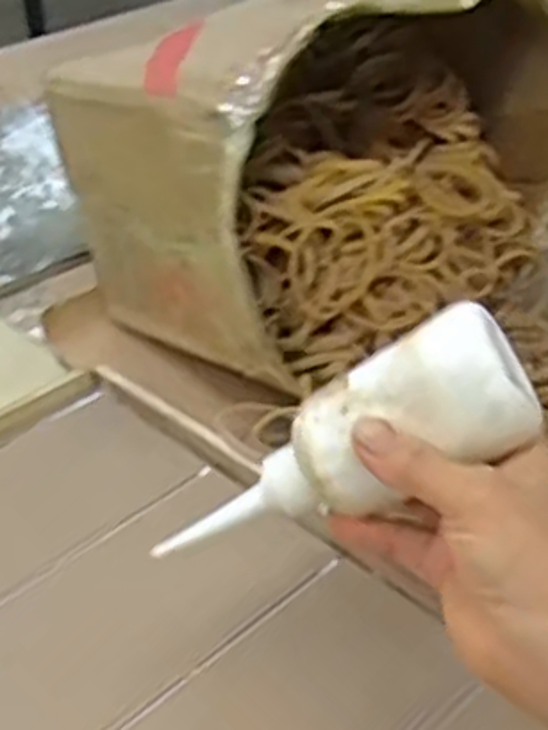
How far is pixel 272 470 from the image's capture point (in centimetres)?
44.5

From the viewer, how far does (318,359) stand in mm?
640

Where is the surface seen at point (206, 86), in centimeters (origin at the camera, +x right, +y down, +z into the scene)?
(-3.6, -15.0, 58.5)

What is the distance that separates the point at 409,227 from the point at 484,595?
0.365 m

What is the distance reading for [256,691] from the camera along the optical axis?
50.2 cm

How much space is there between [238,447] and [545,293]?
0.261 m

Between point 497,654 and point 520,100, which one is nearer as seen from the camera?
point 497,654

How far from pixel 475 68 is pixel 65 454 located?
1.355 feet

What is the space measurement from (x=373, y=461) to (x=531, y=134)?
45.9 centimetres

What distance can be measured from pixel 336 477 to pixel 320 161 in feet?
1.003

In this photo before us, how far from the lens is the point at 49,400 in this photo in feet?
2.243

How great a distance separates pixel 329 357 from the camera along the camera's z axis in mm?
637

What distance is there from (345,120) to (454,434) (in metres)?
0.378

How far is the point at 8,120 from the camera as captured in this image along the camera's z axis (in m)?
1.058

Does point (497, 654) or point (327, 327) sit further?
point (327, 327)

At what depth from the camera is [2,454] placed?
64.9 centimetres

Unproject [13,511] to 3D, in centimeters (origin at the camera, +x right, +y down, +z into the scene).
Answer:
(-15.1, 8.6, 61.7)

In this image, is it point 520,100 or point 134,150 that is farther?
point 520,100

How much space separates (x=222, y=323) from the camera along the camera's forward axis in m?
0.636

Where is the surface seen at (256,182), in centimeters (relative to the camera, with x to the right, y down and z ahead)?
(-1.0, -11.2, 66.0)

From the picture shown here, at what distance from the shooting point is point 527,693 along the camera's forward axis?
36.9 cm

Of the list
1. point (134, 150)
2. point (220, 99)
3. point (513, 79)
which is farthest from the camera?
point (513, 79)

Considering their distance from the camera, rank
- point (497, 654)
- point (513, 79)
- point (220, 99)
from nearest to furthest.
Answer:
point (497, 654) → point (220, 99) → point (513, 79)
